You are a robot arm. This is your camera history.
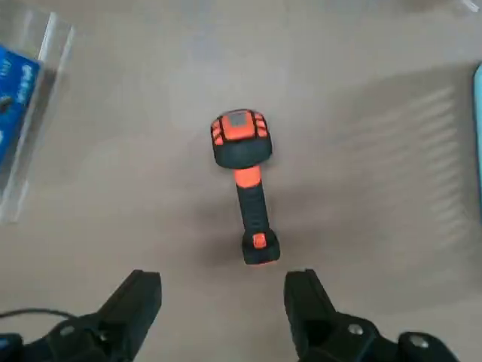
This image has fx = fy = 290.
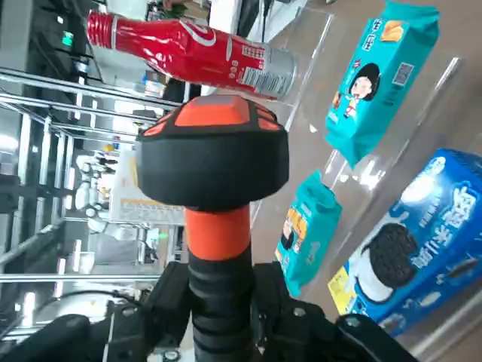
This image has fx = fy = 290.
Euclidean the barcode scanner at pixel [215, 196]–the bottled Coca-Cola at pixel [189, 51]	20.5 centimeters
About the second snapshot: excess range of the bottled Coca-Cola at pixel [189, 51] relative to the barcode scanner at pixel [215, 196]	16.3 centimeters
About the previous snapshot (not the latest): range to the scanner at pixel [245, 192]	33.9 centimeters
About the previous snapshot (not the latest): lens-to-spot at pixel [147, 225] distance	42.2 centimeters
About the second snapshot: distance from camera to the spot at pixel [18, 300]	450.2 centimeters
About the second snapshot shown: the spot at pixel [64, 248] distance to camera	495.7 centimeters
